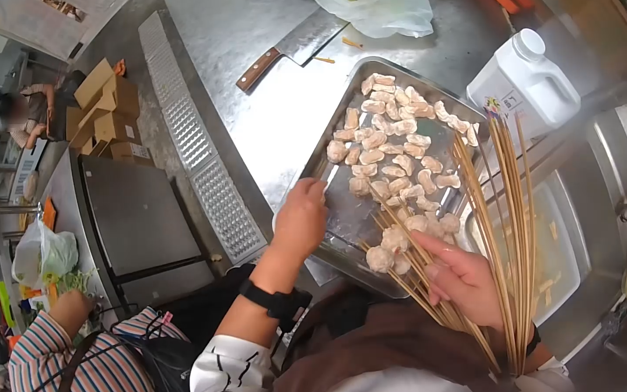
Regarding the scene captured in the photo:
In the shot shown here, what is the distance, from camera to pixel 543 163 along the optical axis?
44.3cm

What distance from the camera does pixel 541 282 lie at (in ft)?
1.876

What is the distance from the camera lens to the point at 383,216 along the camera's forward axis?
49.6 cm

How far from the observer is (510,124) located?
14.86 inches

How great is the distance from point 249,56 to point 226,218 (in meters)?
1.124

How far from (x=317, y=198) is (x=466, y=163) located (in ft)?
0.780

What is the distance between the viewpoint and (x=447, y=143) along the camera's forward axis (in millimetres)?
478

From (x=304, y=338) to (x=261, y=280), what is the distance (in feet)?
0.575

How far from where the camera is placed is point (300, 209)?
391mm

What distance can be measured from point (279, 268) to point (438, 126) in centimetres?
39.8

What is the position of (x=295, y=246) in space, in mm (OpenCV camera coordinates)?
(-25, 69, 368)

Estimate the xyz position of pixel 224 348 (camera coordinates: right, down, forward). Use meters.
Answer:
(-0.117, 0.192, 0.293)

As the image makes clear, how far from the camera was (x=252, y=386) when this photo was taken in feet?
0.889

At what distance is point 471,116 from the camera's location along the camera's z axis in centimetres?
45.7

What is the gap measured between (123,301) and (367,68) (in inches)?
40.97

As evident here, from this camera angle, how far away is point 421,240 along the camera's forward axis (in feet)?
0.897

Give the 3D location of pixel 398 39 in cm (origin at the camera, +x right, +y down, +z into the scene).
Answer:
(18.4, -35.6, 51.1)

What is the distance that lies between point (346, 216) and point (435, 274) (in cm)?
27.6
